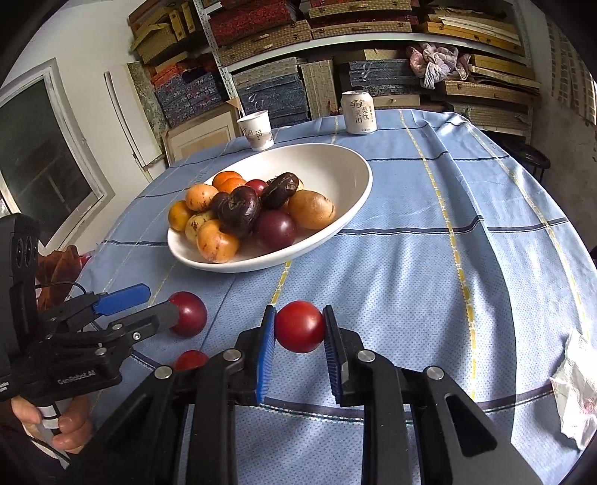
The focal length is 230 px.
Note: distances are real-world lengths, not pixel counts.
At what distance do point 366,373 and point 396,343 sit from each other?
0.274 feet

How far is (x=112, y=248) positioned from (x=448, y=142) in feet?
2.239

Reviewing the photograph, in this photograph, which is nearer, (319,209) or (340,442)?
(340,442)

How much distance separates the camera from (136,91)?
3.156 ft

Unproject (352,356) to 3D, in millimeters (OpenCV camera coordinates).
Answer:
(19, 37, 77)

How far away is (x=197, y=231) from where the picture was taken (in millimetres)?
223

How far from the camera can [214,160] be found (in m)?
0.525

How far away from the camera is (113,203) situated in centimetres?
103.8

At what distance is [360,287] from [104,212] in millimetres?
1476

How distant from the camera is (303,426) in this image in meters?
0.112

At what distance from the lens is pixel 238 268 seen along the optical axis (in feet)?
0.586

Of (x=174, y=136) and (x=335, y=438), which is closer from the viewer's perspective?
(x=335, y=438)

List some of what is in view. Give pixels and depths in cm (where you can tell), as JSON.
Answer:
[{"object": "red tomato", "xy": [299, 327], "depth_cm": 10.5}, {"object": "small tomato", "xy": [190, 360]}, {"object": "crumpled white wrapper", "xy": [575, 384]}, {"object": "plum", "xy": [190, 313], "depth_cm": 16.6}]

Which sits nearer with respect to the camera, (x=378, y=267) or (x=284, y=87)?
(x=378, y=267)

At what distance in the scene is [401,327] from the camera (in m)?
0.144

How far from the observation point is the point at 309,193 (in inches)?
7.63

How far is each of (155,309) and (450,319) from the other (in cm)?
20.4

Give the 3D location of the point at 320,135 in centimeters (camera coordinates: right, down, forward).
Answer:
(4.4, -26.0, 45.4)
